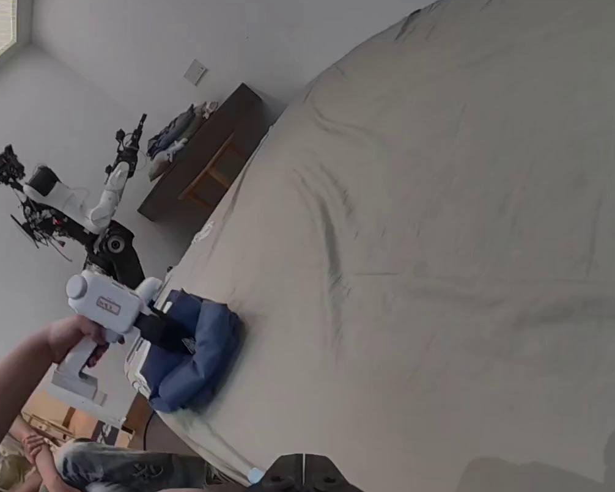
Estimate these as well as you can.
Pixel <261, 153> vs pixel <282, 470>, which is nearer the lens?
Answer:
pixel <282, 470>
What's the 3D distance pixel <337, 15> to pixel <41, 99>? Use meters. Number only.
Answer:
2.07
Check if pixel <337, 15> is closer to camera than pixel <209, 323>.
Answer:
no
